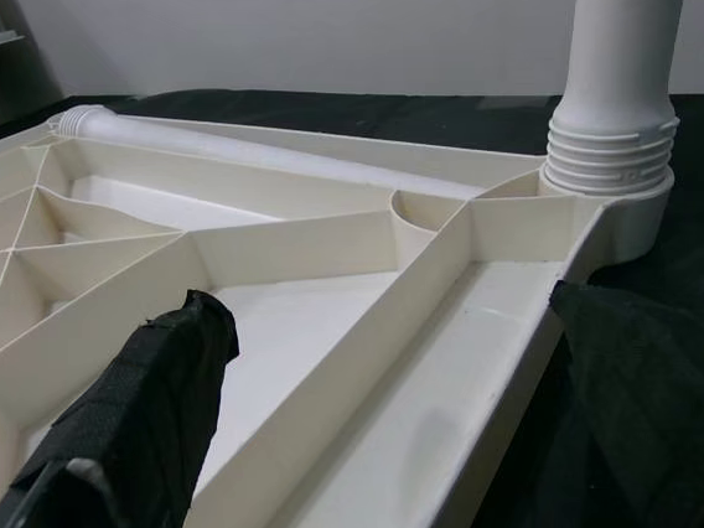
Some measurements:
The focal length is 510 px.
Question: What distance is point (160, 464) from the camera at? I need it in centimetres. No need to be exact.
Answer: About 7 centimetres from the camera.

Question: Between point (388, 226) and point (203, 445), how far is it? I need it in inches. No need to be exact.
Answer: ~8 inches

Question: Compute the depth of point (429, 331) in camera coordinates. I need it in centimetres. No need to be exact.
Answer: Estimated at 23 centimetres.

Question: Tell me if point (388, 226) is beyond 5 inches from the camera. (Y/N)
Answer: Y.

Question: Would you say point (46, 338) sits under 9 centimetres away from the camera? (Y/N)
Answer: N.

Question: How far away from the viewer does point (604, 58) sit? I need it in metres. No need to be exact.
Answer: Depth: 0.22 metres.

